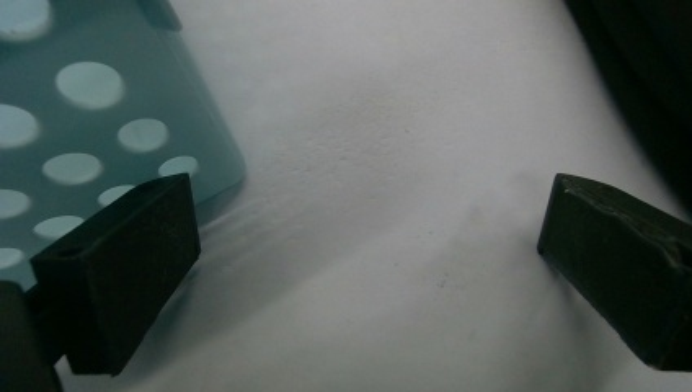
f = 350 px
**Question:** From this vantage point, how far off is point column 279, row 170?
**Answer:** 11.1 cm

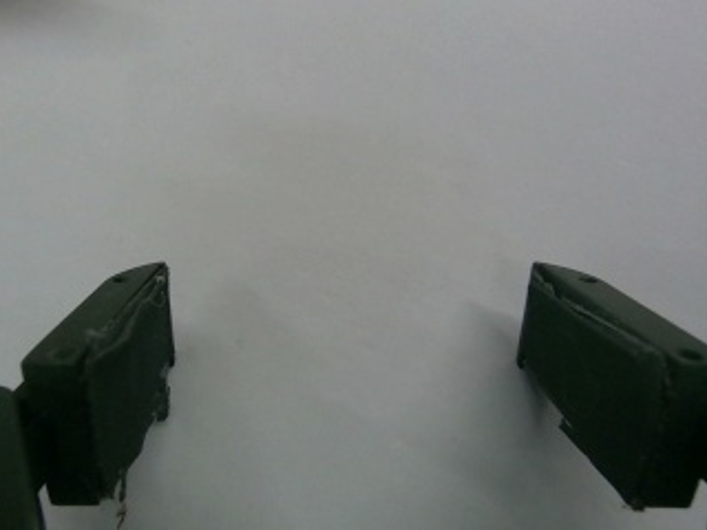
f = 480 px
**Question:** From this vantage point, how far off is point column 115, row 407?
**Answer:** 6.5 cm

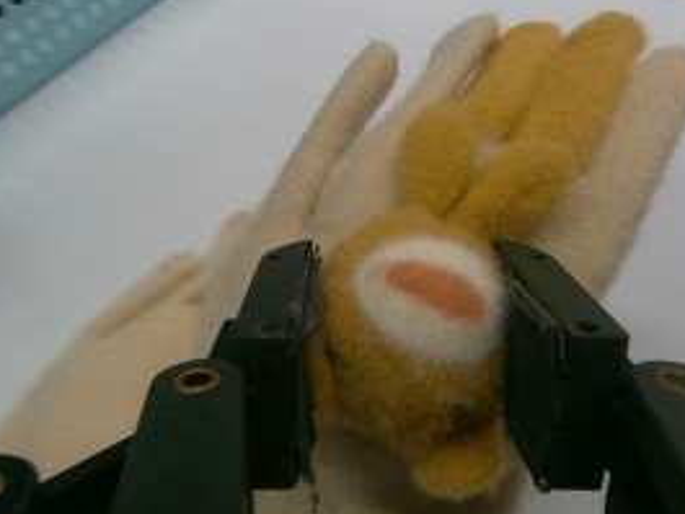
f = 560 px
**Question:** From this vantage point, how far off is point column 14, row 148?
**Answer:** 34.6 cm

